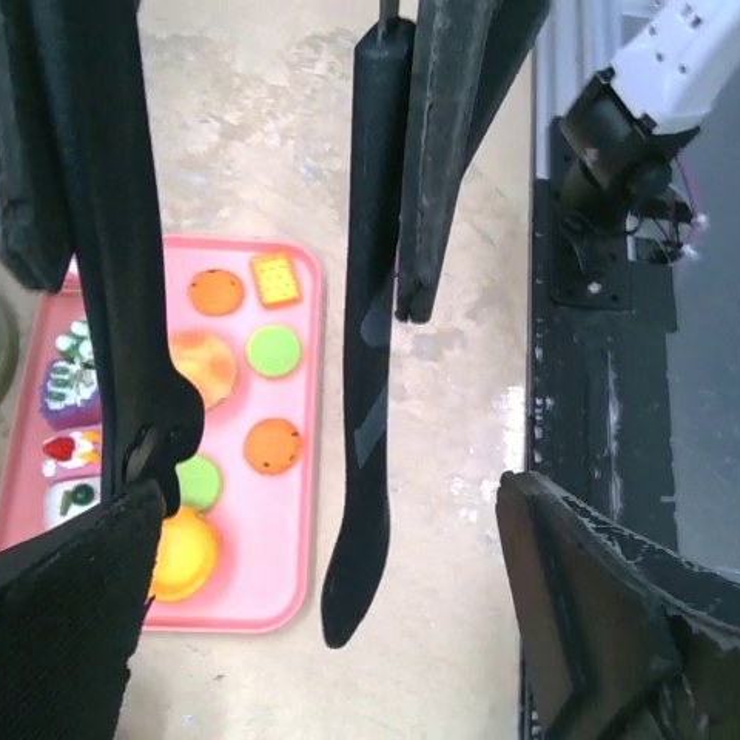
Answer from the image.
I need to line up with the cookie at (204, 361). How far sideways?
left by 11.7 cm
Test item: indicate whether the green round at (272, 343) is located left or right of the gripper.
left
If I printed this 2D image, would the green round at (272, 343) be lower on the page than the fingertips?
no
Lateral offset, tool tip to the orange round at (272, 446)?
left by 6.9 cm
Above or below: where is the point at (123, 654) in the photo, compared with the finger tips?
below
